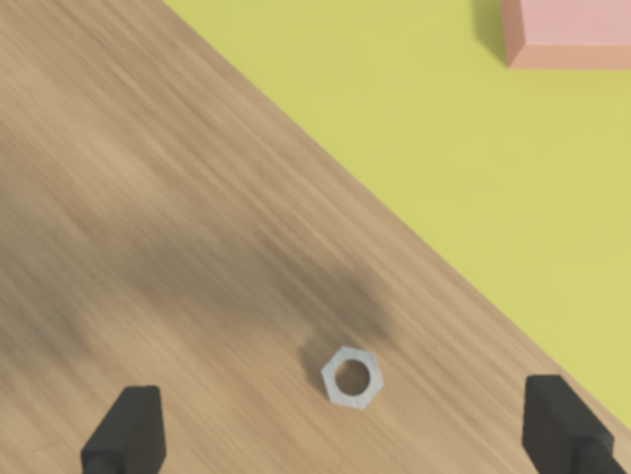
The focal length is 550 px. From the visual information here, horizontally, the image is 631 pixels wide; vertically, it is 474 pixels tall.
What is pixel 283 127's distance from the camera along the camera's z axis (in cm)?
22.3

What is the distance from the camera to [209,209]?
21.3 centimetres

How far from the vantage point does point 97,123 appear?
220 mm

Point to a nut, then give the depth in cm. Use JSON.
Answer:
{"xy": [370, 383], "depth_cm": 19.0}

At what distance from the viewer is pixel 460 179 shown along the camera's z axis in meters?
0.221

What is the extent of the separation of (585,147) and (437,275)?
0.281 ft

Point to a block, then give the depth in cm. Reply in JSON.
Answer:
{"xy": [587, 22], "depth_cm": 21.9}

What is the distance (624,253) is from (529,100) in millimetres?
74

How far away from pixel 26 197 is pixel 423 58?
0.170 m

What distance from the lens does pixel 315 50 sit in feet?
0.765

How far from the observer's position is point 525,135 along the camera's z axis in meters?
0.227

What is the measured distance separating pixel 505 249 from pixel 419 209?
3.7cm

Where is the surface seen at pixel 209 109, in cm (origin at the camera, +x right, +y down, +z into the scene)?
(-4.3, -5.2, 22.3)

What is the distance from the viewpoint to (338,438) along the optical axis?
19.5 cm

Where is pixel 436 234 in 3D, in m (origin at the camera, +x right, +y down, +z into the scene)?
(0.048, -0.001, 0.215)

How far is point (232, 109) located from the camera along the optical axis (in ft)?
0.734
